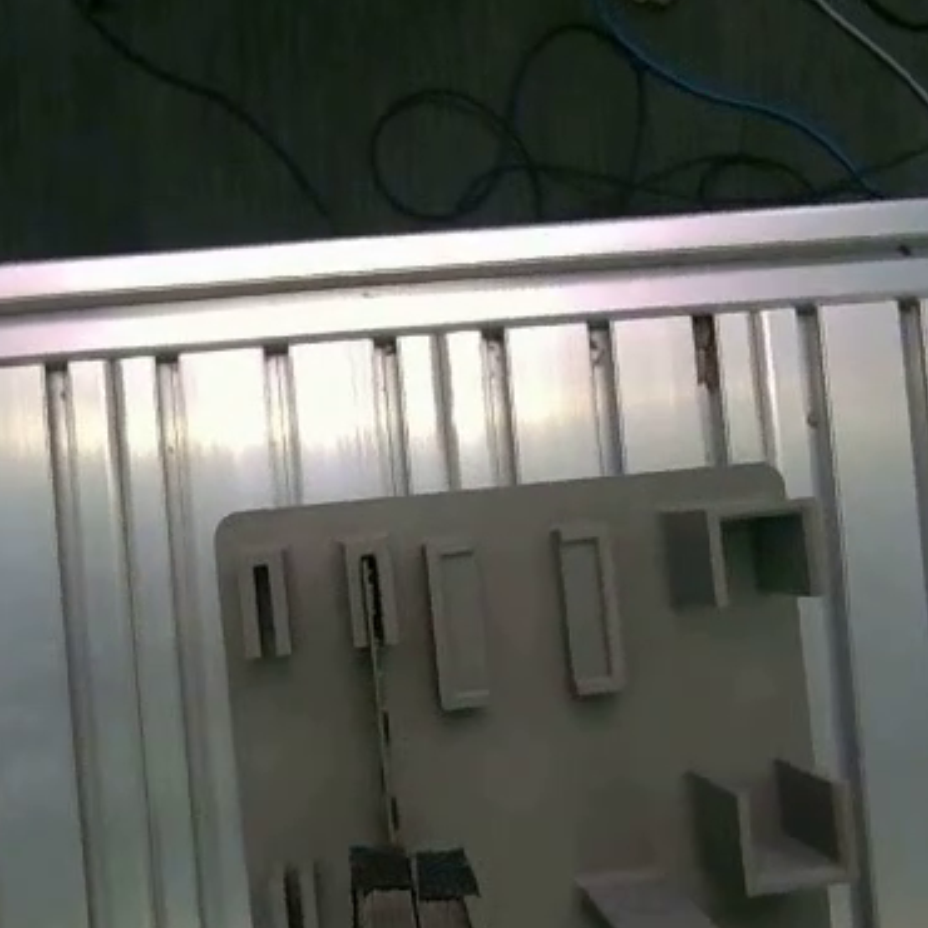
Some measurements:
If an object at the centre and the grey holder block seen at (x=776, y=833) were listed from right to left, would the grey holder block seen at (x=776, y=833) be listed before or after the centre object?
Before

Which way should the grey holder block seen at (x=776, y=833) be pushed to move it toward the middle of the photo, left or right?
Left

